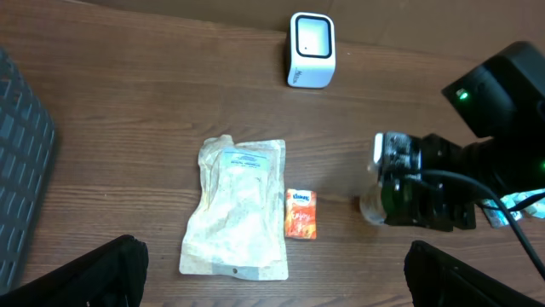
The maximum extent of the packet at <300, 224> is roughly 74 mm.
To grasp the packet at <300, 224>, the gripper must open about 47 mm.
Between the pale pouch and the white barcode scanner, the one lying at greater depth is the white barcode scanner.
